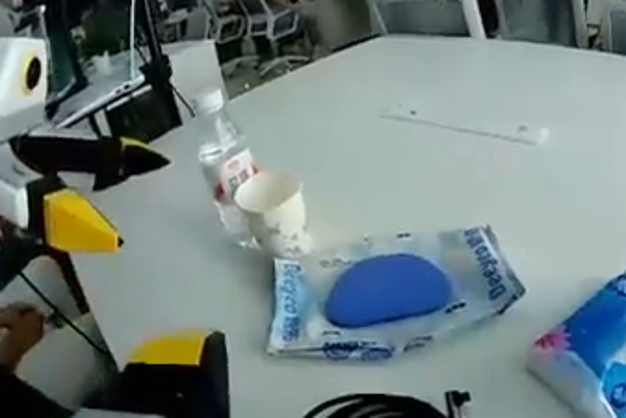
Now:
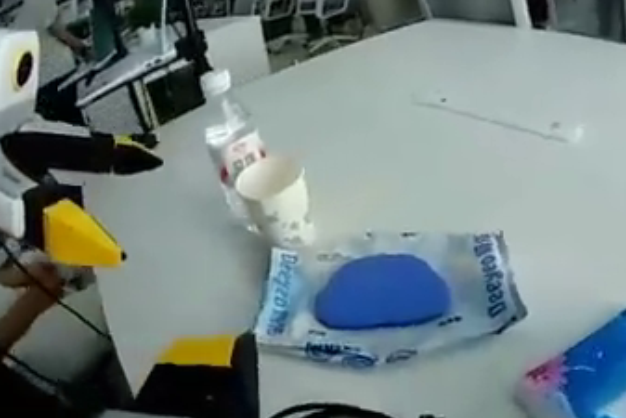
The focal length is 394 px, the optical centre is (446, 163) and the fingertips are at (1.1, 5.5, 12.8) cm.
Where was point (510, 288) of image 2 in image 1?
[507, 272]
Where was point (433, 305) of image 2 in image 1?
[438, 296]
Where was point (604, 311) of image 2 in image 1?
[591, 285]
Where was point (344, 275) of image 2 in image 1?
[348, 278]
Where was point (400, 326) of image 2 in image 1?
[409, 317]
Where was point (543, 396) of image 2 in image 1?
[554, 359]
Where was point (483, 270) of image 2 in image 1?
[478, 259]
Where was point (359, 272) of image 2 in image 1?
[362, 273]
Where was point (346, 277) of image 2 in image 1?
[350, 280]
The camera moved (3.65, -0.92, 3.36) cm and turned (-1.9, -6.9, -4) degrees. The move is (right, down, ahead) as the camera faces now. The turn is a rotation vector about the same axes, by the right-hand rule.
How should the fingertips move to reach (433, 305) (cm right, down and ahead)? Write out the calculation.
Match in image 1: (438, 296)
Lens distortion: small
Without the rotation = (438, 296) rotated by (1.9, 6.9, 4) degrees = (477, 283)
Disparity in x = 477 - 433 = 44 px
Pixels from centre = 477 - 446 = 31 px
Depth = (focal length * move right - pixels from centre * move ahead) / disparity = (394 * 3.65 - 31 * 3.36) / 44 = (1438.1 - 104.16) / 44 = 1333.94 / 44 = 30.3 cm
Right of the camera ~ -1.0 cm
Down from the camera ~ 11.5 cm
Offset = (right, down, depth) - fingertips = (-1.0, 11.5, 30.3) - (1.1, 5.5, 12.8) = (-2.1, 6.0, 17.5) cm
Between the fingers? no
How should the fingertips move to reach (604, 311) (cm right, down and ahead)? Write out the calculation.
Match in image 1: (591, 285)
Lens distortion: too large to triangulate
Estimated depth ~ 30.1 cm
Right of the camera ~ 13.6 cm
Down from the camera ~ 12.7 cm
Offset = (right, down, depth) - fingertips = (13.6, 12.7, 30.1) - (1.1, 5.5, 12.8) = (12.5, 7.2, 17.3) cm
Between the fingers? no
